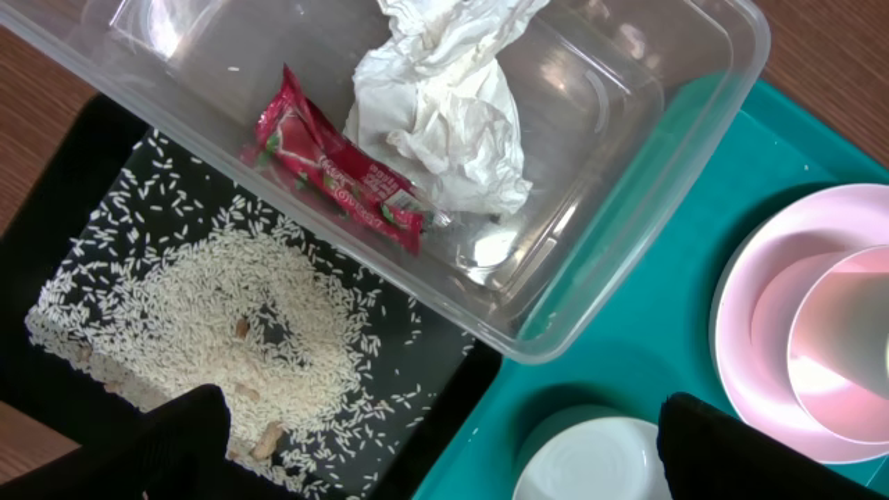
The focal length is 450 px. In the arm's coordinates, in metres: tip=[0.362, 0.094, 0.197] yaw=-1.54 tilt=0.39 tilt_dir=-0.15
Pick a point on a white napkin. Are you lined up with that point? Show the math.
White napkin: pixel (434, 117)
Where the gripper would land: (427, 310)
Gap right in the picture ≈ 0.005 m
Gap up in the picture ≈ 0.098 m
Picture right, in the arm's axes = (cos(yaw), sin(yaw)) = (cos(-1.54), sin(-1.54)) = (0.031, -1.000)
Picture up, in the arm's axes = (-sin(yaw), cos(yaw)) = (1.000, 0.031)
Move = gap right × picture right + gap up × picture up = 0.005 × (0.031, -1.000) + 0.098 × (1.000, 0.031) = (0.098, -0.002) m
Target = tip + move = (0.362, 0.094) + (0.098, -0.002) = (0.460, 0.092) m
Distance to move = √(0.098² + (-0.002)²) = 0.098 m
Lined up (within 0.02 m)? 0.098 ≥ 0.02, so no
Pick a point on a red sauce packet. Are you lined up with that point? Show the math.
Red sauce packet: pixel (297, 136)
Where the gripper would land: (427, 310)
Gap right in the picture ≈ -0.072 m
Gap up in the picture ≈ 0.087 m
Picture right, in the arm's axes = (cos(yaw), sin(yaw)) = (cos(-1.54), sin(-1.54)) = (0.031, -1.000)
Picture up, in the arm's axes = (-sin(yaw), cos(yaw)) = (1.000, 0.031)
Move = gap right × picture right + gap up × picture up = -0.072 × (0.031, -1.000) + 0.087 × (1.000, 0.031) = (0.085, 0.075) m
Target = tip + move = (0.362, 0.094) + (0.085, 0.075) = (0.447, 0.169) m
Distance to move = √(0.085² + 0.075²) = 0.113 m
Lined up (within 0.02 m)? 0.113 ≥ 0.02, so no
